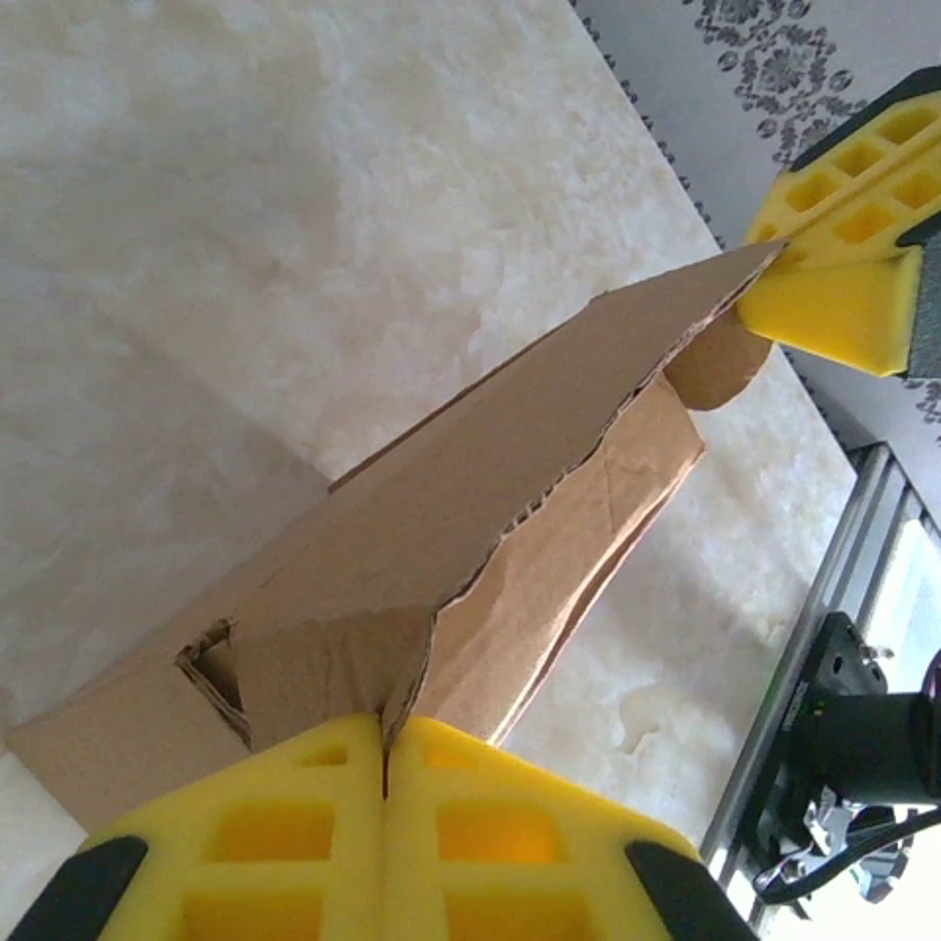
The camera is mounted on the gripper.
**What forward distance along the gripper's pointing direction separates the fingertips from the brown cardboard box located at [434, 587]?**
Close to 0.5 in.

